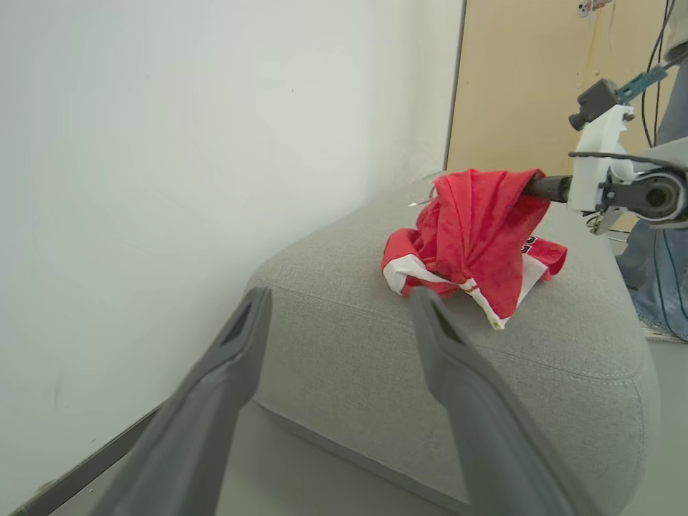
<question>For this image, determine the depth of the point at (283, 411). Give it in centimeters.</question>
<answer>About 56.1cm from the camera.</answer>
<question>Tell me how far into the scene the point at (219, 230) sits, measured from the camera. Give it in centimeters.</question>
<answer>That's 73.5cm.</answer>
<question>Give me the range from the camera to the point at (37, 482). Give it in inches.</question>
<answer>Looks like 20.4in.</answer>
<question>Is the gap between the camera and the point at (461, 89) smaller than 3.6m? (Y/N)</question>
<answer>Y</answer>
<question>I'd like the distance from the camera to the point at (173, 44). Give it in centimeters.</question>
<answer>Estimated at 56.6cm.</answer>
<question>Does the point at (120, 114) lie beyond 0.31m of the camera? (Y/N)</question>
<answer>Y</answer>
